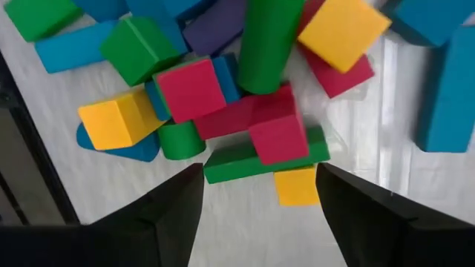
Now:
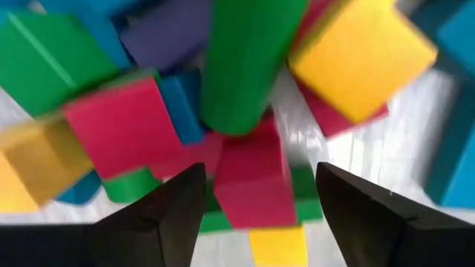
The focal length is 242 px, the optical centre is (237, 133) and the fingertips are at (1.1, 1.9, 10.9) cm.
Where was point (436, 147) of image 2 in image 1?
[419, 106]
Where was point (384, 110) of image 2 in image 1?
[368, 69]
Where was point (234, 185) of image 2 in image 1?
[263, 124]
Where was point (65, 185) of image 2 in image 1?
[145, 135]
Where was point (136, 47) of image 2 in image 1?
[194, 37]
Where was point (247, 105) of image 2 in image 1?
[271, 70]
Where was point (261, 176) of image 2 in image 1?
[282, 116]
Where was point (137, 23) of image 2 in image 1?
[194, 21]
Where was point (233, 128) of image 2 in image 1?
[261, 89]
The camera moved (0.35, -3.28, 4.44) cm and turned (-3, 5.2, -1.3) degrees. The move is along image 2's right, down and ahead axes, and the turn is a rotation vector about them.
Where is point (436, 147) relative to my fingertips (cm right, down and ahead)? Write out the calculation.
Same point in image 1: (419, 106)
Lens distortion: small
Without the rotation = (419, 106) rotated by (3, -5.2, 1.3) degrees = (388, 99)
Parallax in x = 388 - 436 = -48 px
Pixels from centre = 388 - 237 = 151 px
Depth = (focal length * move right - pixels from centre * move ahead) / parallax = (242 * 0.35 - 151 * 4.44) / (-48) = (84.7 - 670.44) / (-48) = -585.74 / (-48) = 12.2 cm
Right of the camera: about 10.2 cm
Down from the camera: about 0.7 cm
Offset = (right, down, depth) - fingertips = (10.2, 0.7, 12.2) - (1.1, 1.9, 10.9) = (9.1, -1.2, 1.3) cm
Between the fingers? no
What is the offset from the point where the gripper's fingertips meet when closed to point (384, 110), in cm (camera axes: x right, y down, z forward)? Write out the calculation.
Same point in image 1: (368, 69)
Lens distortion: small
Without the rotation = (368, 69) rotated by (3, -5.2, 1.3) degrees = (344, 61)
Parallax in y = 61 - 110 = -49 px
Pixels from centre = 61 - 133 = -72 px
Depth = (focal length * move down - pixels from centre * move ahead) / parallax = (242 * (-3.28) - (-72) * 4.44) / (-49) = (-793.76 - (-319.68)) / (-49) = -474.08 / (-49) = 9.7 cm
Right of the camera = (x - centre x) * depth / focal length = (384 - 237) * 9.7 / 242 = 5.9 cm
Down from the camera = (y - centre y) * depth / focal length = (110 - 133) * 9.7 / 242 = -0.9 cm
Offset = (right, down, depth) - fingertips = (5.9, -0.9, 9.7) - (1.1, 1.9, 10.9) = (4.8, -2.8, -1.2) cm
Between the fingers? no
